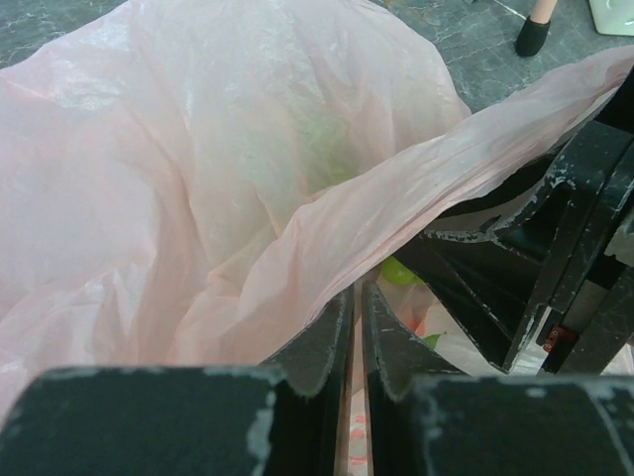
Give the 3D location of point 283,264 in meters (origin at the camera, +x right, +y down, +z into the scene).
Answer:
(-0.012, 0.010, 0.170)

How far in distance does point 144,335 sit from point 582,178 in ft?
0.582

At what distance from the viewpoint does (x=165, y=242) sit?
205 millimetres

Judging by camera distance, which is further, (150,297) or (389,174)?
(150,297)

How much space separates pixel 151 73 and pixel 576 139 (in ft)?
0.659

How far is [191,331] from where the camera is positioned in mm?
199

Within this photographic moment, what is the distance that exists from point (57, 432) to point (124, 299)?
0.172 metres

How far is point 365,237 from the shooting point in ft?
0.450

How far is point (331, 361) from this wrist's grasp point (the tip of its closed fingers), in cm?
6.8

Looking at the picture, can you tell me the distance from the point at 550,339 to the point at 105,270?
0.602ft

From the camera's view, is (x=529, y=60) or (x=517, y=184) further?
(x=529, y=60)

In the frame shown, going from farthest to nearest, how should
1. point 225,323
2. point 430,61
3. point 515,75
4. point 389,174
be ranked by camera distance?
point 515,75 → point 430,61 → point 225,323 → point 389,174

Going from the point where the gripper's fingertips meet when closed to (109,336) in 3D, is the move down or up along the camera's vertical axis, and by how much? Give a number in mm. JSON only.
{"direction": "down", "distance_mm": 22}

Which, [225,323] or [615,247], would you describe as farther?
[225,323]

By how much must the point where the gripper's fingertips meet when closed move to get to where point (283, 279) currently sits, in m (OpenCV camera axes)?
(-0.027, -0.003, 0.018)

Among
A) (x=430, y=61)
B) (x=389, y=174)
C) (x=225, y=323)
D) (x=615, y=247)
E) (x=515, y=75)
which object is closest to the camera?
(x=615, y=247)

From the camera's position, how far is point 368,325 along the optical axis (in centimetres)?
10.4

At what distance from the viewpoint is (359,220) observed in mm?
142

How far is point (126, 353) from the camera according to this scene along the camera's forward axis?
18.7 cm

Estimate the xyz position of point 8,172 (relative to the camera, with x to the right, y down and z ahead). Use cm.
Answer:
(-14.0, -3.0, 21.1)

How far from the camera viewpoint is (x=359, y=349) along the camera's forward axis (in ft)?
0.388

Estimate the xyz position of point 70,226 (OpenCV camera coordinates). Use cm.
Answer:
(-11.1, -0.5, 20.7)

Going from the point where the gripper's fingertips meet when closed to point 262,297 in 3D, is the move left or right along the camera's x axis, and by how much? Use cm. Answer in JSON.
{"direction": "left", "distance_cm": 3.6}

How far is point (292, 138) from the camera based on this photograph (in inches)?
8.75

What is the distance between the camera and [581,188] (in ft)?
0.294

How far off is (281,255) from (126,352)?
78mm

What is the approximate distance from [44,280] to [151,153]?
0.074 m
